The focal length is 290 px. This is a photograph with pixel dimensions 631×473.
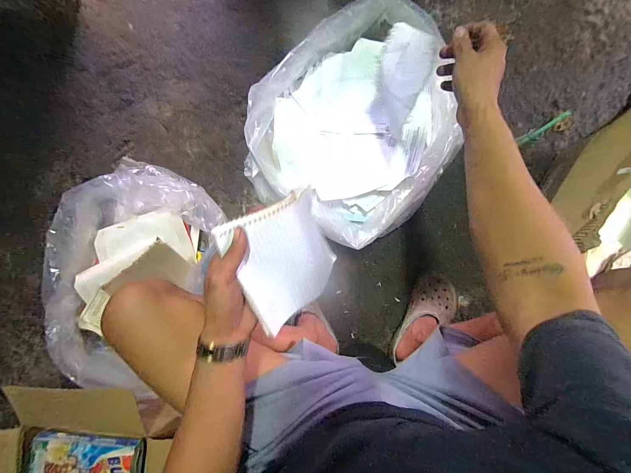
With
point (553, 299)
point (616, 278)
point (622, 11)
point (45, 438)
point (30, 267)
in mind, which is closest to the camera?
point (553, 299)

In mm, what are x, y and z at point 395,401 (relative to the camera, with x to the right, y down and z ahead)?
(122, 250, 435)

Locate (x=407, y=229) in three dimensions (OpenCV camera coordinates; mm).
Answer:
(254, -21, 793)

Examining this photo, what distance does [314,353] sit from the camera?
56.6 centimetres

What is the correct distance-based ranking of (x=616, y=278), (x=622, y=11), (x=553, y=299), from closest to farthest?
(x=553, y=299) → (x=616, y=278) → (x=622, y=11)

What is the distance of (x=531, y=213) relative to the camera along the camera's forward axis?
0.308 m

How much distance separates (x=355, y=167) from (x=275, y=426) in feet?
1.861

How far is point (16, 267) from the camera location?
0.852m

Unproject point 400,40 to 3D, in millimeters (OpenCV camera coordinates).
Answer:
(150, -344, 503)

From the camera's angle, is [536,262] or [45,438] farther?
[45,438]

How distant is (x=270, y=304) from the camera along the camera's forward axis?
0.365 metres

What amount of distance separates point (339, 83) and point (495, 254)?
62.0 cm

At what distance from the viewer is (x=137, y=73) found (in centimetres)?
94.4

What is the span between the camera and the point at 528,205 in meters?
0.312

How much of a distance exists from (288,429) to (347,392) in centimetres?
10.7

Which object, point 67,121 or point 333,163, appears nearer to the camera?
point 333,163

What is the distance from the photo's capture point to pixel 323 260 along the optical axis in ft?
1.458

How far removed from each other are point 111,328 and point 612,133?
933 millimetres

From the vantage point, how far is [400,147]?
69.5 centimetres

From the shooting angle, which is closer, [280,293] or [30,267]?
[280,293]

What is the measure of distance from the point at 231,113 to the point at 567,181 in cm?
87.6

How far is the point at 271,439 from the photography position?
0.433m

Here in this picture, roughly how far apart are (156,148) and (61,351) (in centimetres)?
60.2
